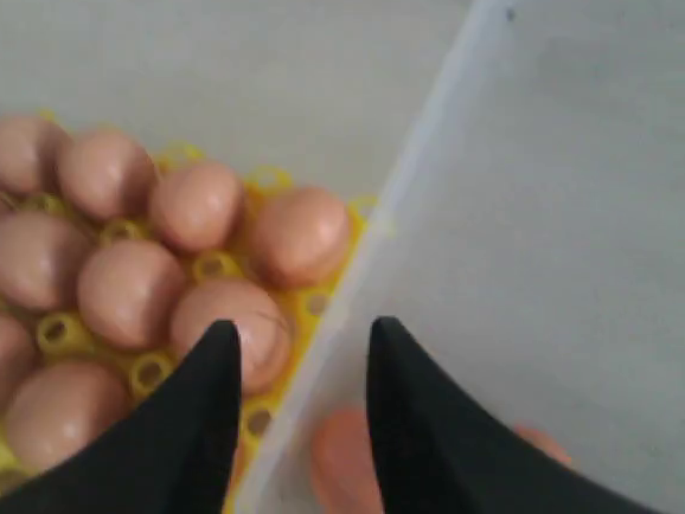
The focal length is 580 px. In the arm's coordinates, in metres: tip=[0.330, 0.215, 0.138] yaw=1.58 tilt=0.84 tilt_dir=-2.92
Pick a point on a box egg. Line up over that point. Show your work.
Box egg: pixel (341, 467)
Going straight down, the gripper lands at: (360, 419)
Gap right in the image ≈ -0.007 m
Gap up in the image ≈ -0.016 m
Image right, in the arm's axes = (cos(yaw), sin(yaw)) = (cos(1.58), sin(1.58)) = (-0.009, 1.000)
Image up, in the arm's axes = (-sin(yaw), cos(yaw)) = (-1.000, -0.009)
Move = gap right × image right + gap up × image up = -0.007 × (-0.009, 1.000) + (-0.016) × (-1.000, -0.009) = (0.016, -0.007) m
Target = tip + move = (0.330, 0.215) + (0.016, -0.007) = (0.346, 0.208) m
Distance to move = √(0.016² + (-0.007)²) = 0.017 m
Lined up already (within 0.02 m)? 0.017 < 0.02, so yes
